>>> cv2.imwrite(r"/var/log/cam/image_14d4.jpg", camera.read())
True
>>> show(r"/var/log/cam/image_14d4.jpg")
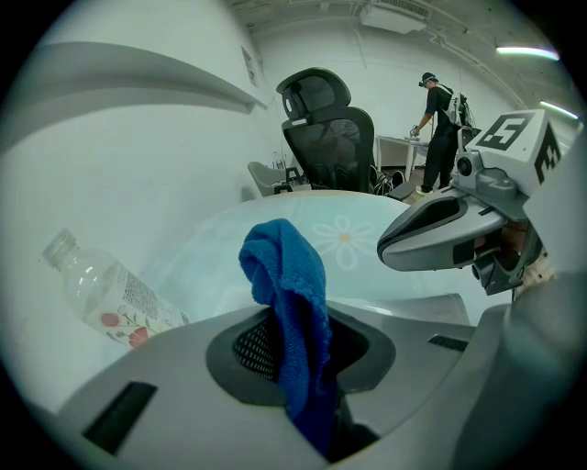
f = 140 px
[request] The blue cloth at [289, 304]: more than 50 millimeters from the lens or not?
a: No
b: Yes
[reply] b
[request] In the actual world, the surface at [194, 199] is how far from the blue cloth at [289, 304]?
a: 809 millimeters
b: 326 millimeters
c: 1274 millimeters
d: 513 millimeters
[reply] a
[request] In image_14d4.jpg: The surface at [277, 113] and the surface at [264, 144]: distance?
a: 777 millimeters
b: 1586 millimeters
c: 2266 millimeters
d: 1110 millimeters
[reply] a
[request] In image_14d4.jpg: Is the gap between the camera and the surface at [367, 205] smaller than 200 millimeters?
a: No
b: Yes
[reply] a
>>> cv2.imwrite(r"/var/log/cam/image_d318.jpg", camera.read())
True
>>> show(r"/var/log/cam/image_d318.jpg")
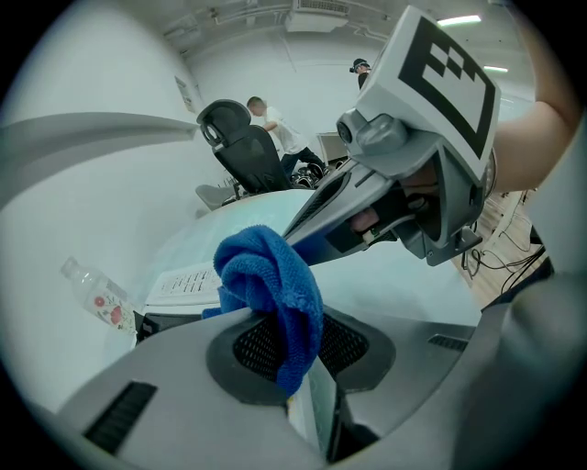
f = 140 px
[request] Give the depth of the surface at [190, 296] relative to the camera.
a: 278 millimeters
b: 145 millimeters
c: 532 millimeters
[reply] b
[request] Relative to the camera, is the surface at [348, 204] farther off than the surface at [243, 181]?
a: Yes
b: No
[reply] b
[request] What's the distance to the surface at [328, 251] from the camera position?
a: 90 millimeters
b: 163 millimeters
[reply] a
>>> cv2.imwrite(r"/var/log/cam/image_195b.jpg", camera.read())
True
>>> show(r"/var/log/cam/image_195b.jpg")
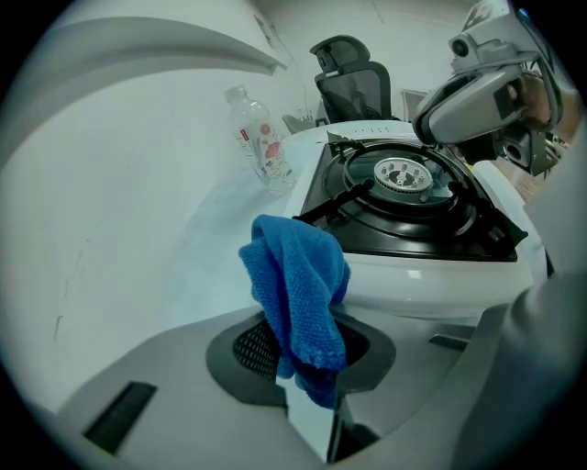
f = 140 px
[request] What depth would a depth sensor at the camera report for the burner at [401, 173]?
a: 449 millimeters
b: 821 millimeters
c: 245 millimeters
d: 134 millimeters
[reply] d
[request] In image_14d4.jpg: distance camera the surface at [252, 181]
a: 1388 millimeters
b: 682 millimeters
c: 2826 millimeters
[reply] a
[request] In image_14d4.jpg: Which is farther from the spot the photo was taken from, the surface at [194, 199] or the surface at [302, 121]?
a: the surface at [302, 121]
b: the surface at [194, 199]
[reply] b
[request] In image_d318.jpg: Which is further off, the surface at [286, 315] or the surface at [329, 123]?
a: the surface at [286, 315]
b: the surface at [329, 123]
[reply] b
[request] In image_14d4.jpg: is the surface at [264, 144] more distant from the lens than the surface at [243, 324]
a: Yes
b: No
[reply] a
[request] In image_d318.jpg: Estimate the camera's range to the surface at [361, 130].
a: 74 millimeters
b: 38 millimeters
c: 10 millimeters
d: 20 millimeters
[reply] a
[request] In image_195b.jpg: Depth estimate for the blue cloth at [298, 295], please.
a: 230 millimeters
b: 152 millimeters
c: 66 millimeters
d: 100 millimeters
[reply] c
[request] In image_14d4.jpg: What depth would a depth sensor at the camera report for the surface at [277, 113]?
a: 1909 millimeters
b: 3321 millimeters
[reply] a
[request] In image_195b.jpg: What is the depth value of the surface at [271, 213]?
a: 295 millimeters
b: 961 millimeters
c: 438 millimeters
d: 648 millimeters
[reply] a
